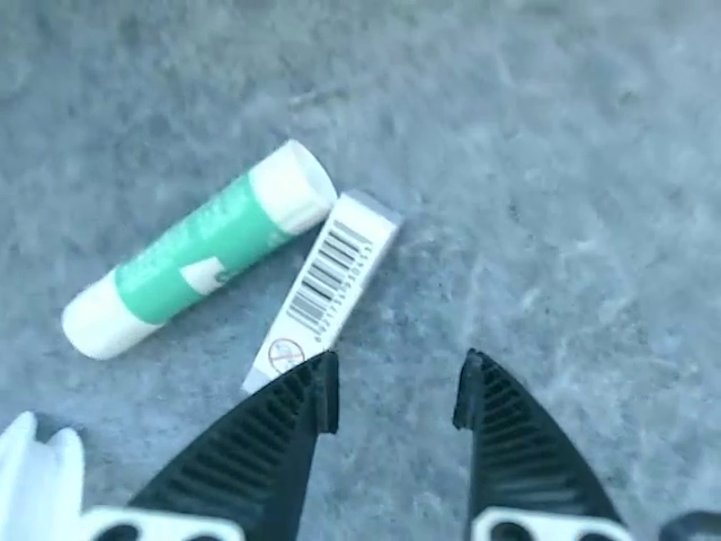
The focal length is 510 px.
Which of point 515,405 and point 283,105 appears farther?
point 283,105

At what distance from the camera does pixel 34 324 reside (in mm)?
162

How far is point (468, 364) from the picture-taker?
0.128 metres

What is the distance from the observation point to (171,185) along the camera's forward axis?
141 mm

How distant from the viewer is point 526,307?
0.131 metres

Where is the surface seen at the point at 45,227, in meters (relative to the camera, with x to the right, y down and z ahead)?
(-0.098, -0.013, 0.152)

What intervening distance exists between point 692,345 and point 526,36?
0.084 m

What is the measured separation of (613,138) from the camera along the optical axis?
0.118 meters

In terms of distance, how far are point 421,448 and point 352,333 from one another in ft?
0.129

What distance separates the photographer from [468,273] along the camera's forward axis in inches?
5.19

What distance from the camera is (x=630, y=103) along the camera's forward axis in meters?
0.116

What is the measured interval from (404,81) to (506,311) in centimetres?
6.3

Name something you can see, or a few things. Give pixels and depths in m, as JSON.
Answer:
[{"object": "white block", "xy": [323, 287], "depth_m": 0.124}]

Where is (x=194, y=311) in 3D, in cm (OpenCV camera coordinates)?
(-5.3, 1.2, 15.0)

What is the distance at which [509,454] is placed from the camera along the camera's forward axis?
0.092 metres

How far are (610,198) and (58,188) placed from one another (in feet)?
0.492
